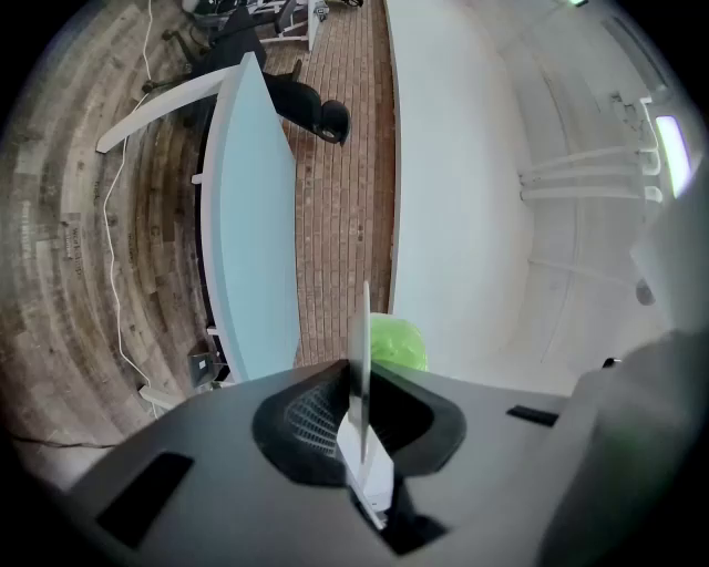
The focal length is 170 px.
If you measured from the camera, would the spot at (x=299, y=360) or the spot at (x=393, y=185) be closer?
the spot at (x=393, y=185)
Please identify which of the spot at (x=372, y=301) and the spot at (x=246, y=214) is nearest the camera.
the spot at (x=246, y=214)
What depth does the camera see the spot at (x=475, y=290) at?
1.21 m
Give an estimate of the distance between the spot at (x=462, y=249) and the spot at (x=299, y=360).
1.52 m
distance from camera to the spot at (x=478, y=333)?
1.36 m
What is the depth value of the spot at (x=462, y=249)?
1.09 m
